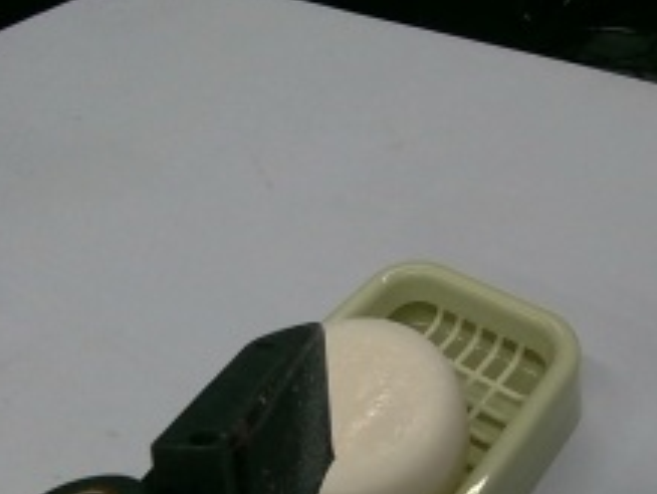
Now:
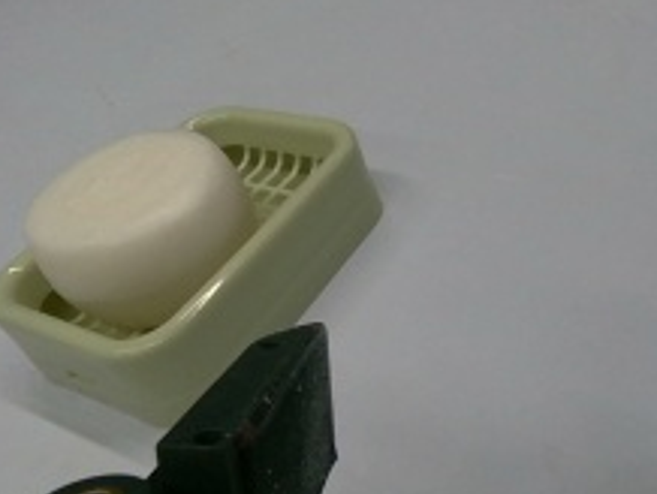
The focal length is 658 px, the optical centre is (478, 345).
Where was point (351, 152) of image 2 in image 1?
[577, 367]
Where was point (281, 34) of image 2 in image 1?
[454, 131]
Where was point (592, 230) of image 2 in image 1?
out of view
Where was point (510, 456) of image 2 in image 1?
out of view
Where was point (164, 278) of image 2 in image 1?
out of view
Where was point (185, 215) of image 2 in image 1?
[419, 460]
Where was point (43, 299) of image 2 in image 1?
hidden
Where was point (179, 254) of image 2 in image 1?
out of view
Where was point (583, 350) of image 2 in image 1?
out of view
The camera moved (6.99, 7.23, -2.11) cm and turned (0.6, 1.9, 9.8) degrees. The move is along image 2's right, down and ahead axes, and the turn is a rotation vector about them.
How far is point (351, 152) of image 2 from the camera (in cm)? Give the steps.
Same point in image 1: (577, 367)
Lens distortion: small
Without the rotation = (577, 367) rotated by (-0.6, -1.9, -9.8) degrees = (558, 359)
Parallax in x = 558 - 351 = 207 px
Pixels from centre = 558 - 478 = 80 px
Depth = (focal length * move right - pixels from centre * move ahead) / parallax = (658 * 6.99 - 80 * (-2.11)) / 207 = (4599.42 - (-168.8)) / 207 = 4768.22 / 207 = 23.0 cm
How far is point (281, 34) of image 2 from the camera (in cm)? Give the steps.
Same point in image 1: (454, 131)
Lens distortion: small
Without the rotation = (454, 131) rotated by (-0.6, -1.9, -9.8) degrees = (397, 147)
Parallax in x = 397 - 281 = 116 px
Pixels from centre = 397 - 478 = -81 px
Depth = (focal length * move right - pixels from centre * move ahead) / parallax = (658 * 6.99 - (-81) * (-2.11)) / 116 = (4599.42 - 170.91) / 116 = 4428.51 / 116 = 38.2 cm
